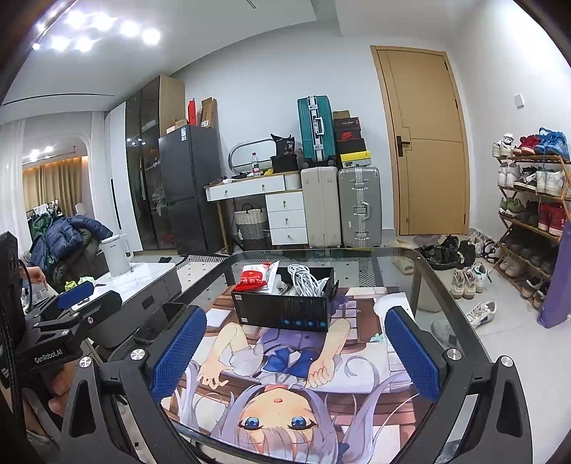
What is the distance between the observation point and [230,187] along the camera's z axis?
1.936 metres

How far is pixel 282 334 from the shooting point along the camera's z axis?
0.367 metres

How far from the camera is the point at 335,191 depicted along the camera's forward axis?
1.730m

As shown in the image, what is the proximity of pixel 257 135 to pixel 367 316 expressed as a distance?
2.310 meters

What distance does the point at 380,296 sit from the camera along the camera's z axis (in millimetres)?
442

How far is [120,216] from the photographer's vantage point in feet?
8.162

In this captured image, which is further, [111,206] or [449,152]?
[111,206]

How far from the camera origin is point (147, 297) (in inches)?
32.08

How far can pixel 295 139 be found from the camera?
6.846 feet

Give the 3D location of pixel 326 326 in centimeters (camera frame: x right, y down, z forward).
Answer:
(5.2, 13.5, 35.6)

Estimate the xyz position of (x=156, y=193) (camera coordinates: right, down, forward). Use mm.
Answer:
(-1714, -656, 2231)

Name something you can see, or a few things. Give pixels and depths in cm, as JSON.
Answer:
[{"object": "anime-print mat", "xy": [286, 386], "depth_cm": 25.6}, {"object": "black open box", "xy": [286, 309], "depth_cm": 36.4}, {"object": "red-and-white soft packet", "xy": [254, 278], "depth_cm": 39.6}]

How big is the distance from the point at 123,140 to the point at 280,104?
2.262 metres

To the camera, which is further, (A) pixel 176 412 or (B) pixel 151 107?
(B) pixel 151 107

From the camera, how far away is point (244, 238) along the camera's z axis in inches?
86.58

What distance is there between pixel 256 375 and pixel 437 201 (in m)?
2.371

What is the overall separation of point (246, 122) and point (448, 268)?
92.74 inches

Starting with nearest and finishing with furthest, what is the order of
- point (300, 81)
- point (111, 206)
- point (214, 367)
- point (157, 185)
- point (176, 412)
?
point (176, 412) < point (214, 367) < point (300, 81) < point (157, 185) < point (111, 206)
